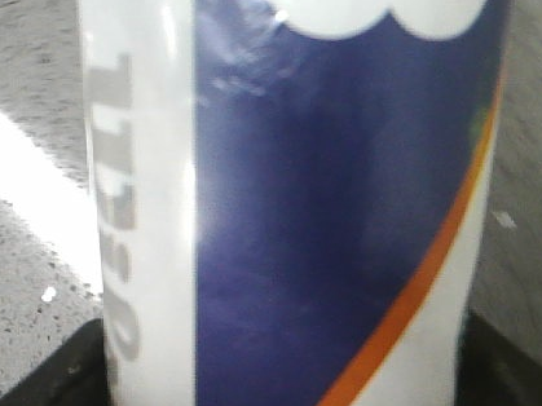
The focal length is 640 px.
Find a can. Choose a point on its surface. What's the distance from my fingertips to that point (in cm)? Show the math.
Where the fingertips would meet: at (281, 361), depth ≈ 11.7 cm
Can: at (292, 47), depth ≈ 7.1 cm
Forward = object depth - fingertip depth = 7.1 - 11.7 = -4.6 cm
Right of the fingertips ≈ 0.0 cm
Down from the fingertips ≈ -4.7 cm
Straight-line distance = √(forward² + right² + down²) = √((-4.6)² + 0.0² + (-4.7)²) = 6.6 cm
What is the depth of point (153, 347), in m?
0.088
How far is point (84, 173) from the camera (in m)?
0.249
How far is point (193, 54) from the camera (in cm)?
7.2
